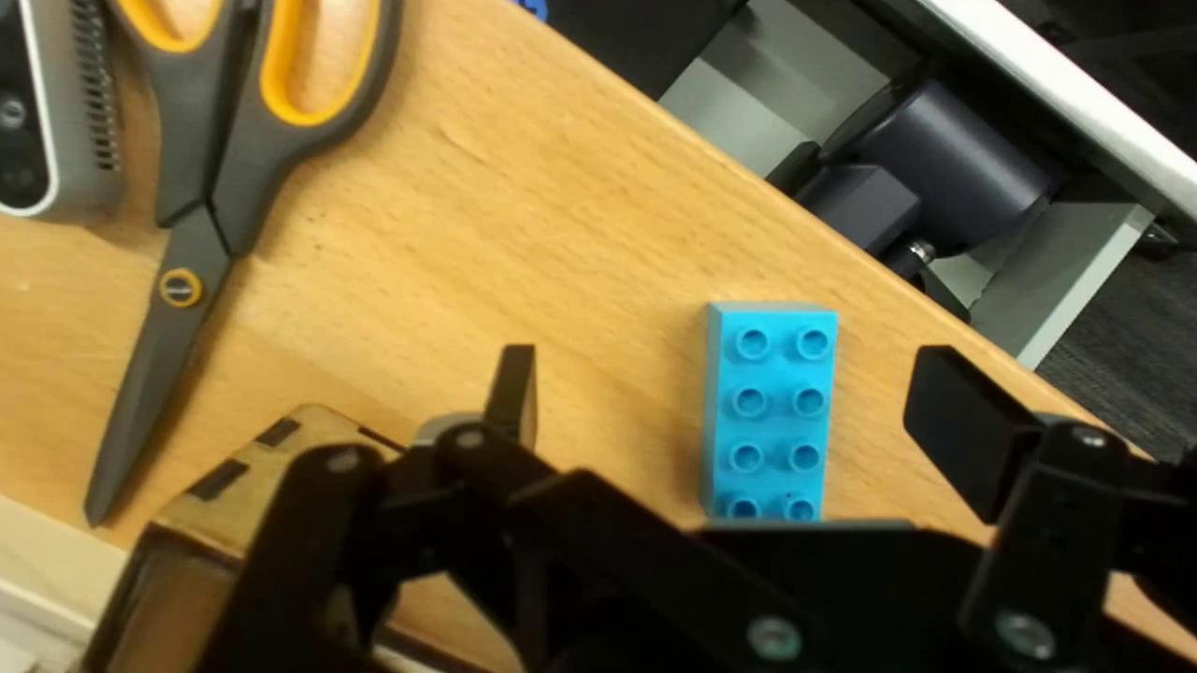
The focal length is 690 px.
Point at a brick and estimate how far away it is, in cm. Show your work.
Location: (775, 412)
Opposite edges: (704, 410), (830, 414)
Size in pixels = sqrt((830 - 704)**2 + (414 - 410)**2) = 126 px
True size ~ 3.7 cm
Distance = focal length * true size / size in pixels = 690 * 3.7 / 126 = 20.3 cm
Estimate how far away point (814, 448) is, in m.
0.205
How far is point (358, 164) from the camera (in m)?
0.191
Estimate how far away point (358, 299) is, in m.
0.200
